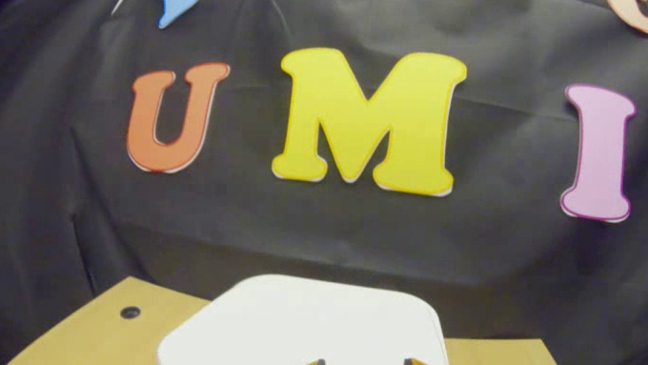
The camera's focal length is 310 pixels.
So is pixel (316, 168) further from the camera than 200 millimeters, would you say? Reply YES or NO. YES
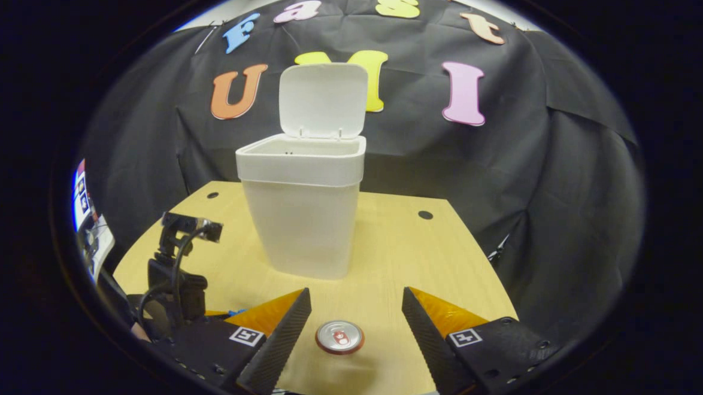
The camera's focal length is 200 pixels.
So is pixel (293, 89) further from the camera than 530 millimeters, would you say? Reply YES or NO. NO
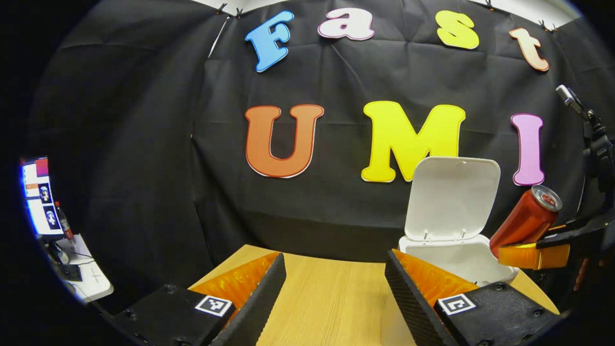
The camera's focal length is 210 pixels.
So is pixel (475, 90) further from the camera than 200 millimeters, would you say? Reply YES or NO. YES
